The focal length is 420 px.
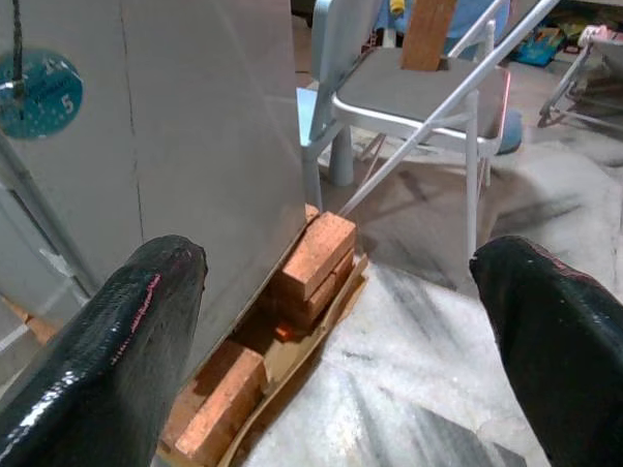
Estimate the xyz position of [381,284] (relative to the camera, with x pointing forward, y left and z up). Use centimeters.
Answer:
(109.0, -18.1, -13.3)

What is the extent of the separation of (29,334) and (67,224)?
2.382 ft

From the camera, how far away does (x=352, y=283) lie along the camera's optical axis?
1047 mm

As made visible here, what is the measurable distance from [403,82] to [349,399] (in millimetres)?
739

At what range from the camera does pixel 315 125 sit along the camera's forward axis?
3.356 feet

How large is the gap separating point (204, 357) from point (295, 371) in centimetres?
27.0

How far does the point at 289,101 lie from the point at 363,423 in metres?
0.646

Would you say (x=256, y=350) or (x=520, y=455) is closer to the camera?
(x=520, y=455)

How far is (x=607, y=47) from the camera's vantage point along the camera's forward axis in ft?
4.431

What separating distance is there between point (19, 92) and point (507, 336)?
38.3 cm

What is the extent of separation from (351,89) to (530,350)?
964 mm

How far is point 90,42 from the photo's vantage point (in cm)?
36.2

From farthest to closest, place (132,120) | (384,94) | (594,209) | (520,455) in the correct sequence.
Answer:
1. (594,209)
2. (384,94)
3. (520,455)
4. (132,120)

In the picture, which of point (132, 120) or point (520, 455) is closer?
point (132, 120)

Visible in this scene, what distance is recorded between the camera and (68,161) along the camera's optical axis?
381 mm

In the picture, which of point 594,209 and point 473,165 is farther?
point 594,209

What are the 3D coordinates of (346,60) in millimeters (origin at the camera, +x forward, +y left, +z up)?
(1004, -83, 418)

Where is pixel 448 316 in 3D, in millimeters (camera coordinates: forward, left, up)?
(1018, -333, -203)

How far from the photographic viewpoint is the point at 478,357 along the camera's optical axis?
0.944m

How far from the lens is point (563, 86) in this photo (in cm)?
149.4

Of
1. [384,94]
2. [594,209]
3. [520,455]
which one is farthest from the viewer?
[594,209]

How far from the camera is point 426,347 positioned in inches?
37.97

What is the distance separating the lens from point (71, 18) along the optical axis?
0.341m
